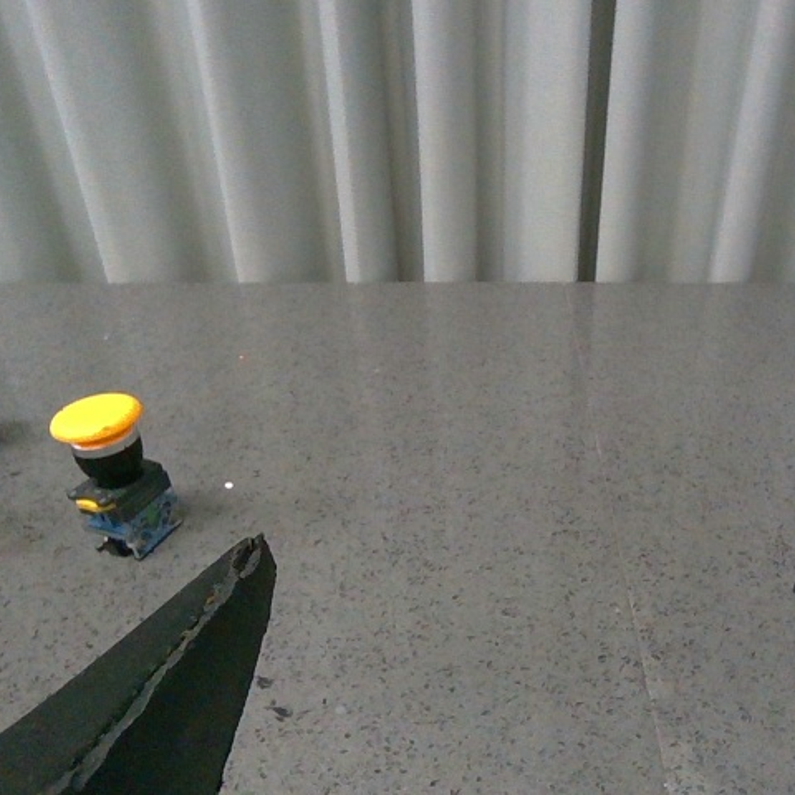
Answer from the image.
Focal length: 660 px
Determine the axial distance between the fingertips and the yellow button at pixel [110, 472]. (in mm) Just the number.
175
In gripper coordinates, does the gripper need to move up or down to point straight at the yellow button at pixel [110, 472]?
down
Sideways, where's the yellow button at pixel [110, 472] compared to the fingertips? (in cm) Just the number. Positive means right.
-17.6
